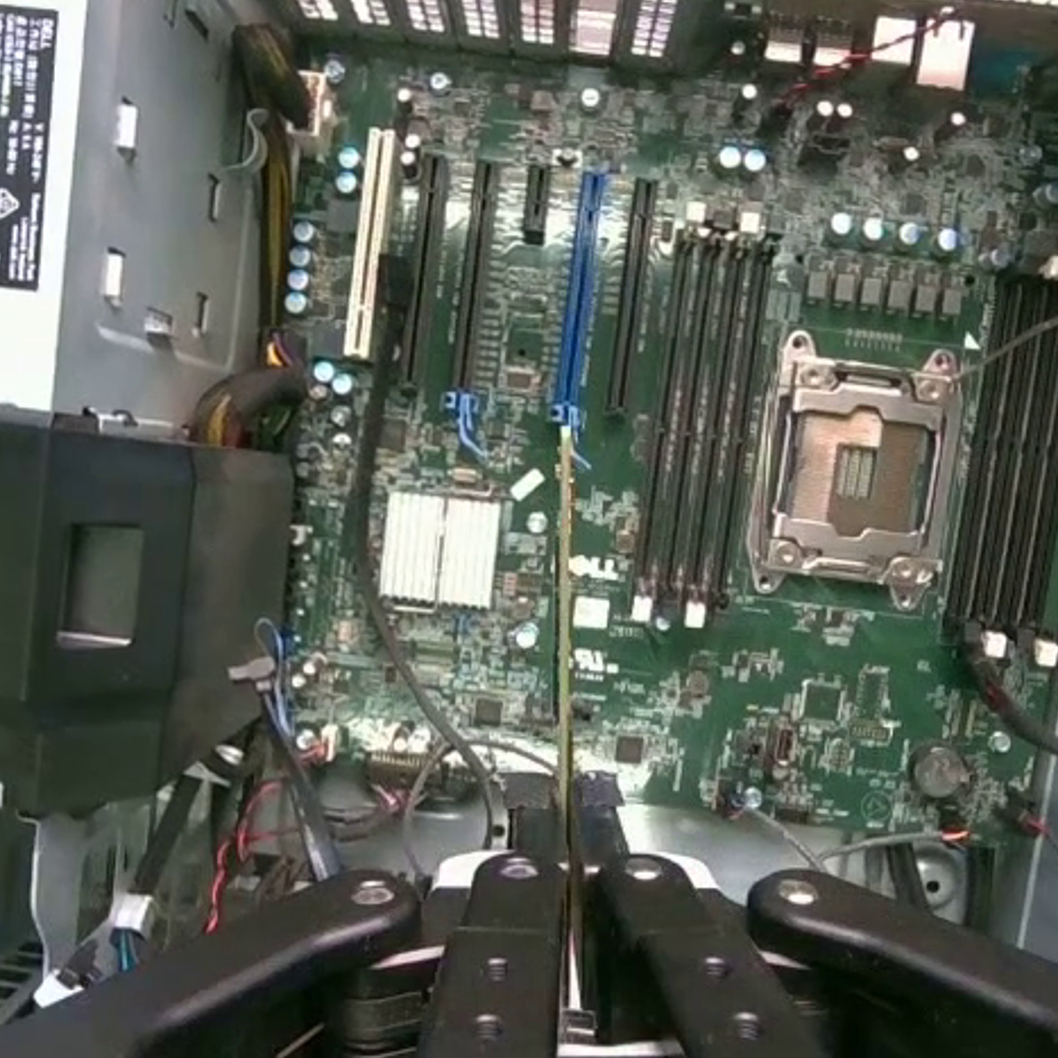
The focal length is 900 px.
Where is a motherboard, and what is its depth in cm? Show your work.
Position in the image: (755, 282)
Opposite edges: (653, 803), (726, 70)
Size in the image = √((726 − 653)² + (803 − 70)²) = 737 px
Physical size ≈ 29.1 cm
Depth = focal length × physical size / size in the image = 900 × 29.1 / 737 = 35.5 cm
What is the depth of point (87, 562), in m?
0.226
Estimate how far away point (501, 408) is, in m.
0.354
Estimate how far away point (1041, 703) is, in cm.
35.6
